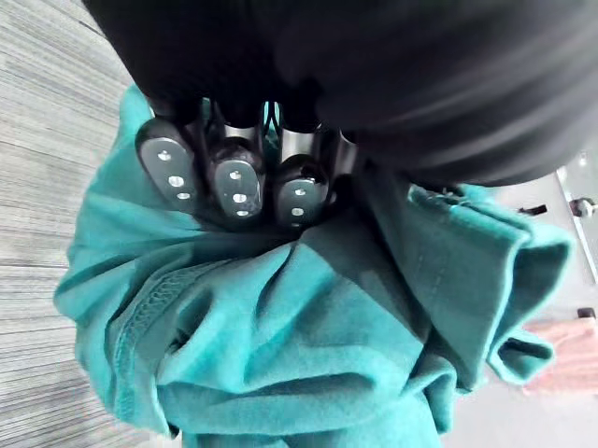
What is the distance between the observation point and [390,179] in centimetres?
8.1

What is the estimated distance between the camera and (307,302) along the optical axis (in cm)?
7.9

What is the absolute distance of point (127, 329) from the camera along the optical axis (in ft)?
0.300

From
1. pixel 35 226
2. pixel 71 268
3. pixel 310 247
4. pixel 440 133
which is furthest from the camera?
pixel 35 226

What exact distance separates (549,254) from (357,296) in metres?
0.045

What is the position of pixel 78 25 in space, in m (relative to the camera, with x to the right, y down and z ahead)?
(-0.549, -0.509, 0.675)

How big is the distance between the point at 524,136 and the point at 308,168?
0.165 ft

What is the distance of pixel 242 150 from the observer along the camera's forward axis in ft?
0.250

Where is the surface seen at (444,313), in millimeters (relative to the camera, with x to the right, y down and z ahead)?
(36, 21, 74)

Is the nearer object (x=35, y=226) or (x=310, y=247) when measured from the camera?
(x=310, y=247)

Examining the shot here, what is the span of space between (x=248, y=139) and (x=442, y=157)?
0.050 meters

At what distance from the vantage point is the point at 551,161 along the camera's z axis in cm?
6.4

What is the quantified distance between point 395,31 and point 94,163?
0.759 m

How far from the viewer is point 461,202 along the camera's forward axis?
72mm

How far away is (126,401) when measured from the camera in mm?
94

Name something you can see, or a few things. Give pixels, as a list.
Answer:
- crumpled teal cloth [280,345]

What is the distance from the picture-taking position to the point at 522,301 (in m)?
0.065

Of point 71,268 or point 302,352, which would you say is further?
point 71,268
